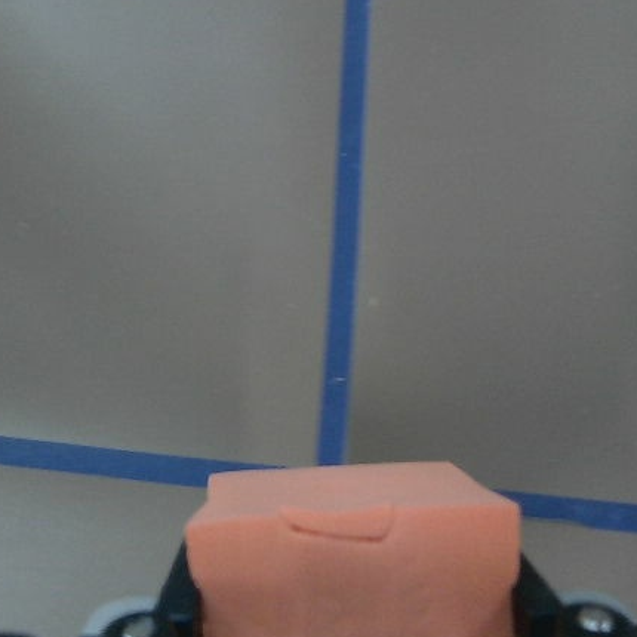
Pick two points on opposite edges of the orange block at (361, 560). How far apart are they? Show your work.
Actual size: about 5.9 cm
Opposite edges: (188, 560), (517, 560)
Size in the image = 517 - 188 = 329 px
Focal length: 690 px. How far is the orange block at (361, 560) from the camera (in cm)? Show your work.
Depth = focal length * actual size / size in the image = 690 * 5.9 / 329 = 12.4 cm
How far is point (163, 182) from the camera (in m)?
0.260
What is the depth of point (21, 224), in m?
0.257
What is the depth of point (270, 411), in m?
0.246
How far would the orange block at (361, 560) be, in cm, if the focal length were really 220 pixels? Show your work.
Depth = focal length * actual size / size in the image = 220 * 5.9 / 329 = 3.9 cm
